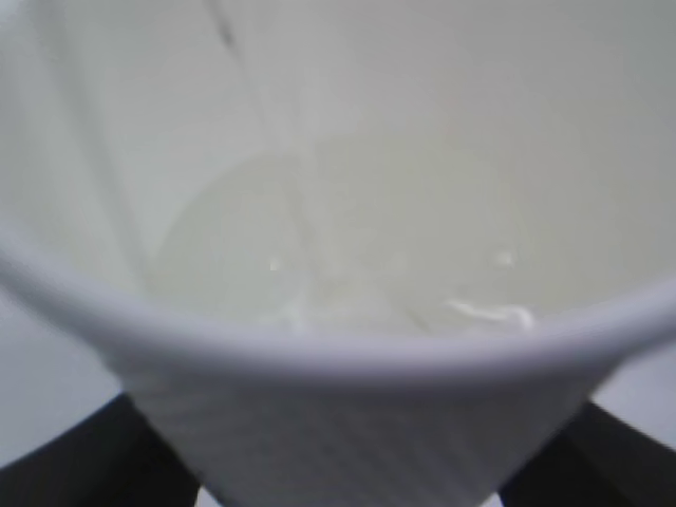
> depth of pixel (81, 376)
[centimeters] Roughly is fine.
36 centimeters
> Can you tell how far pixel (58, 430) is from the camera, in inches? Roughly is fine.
13 inches
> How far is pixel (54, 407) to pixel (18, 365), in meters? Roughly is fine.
0.05 meters
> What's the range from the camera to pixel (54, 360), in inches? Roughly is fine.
15 inches
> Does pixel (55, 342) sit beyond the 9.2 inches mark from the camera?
Yes
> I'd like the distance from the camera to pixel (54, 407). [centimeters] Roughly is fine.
34 centimeters
